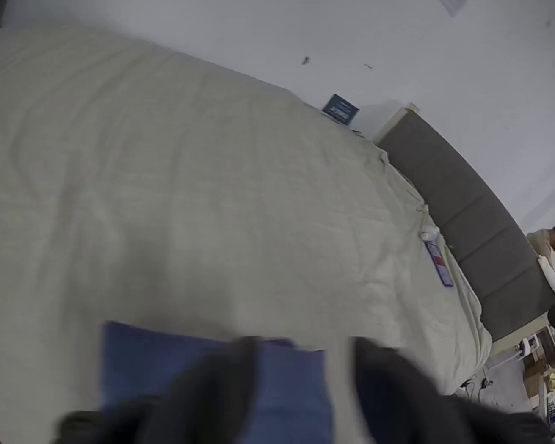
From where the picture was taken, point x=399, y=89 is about 105.4 cm away.
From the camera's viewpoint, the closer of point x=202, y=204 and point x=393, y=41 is point x=202, y=204.
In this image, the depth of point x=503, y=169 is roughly 166.3 cm.
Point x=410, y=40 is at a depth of 83.3 cm.
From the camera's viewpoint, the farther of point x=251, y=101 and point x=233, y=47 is point x=233, y=47.
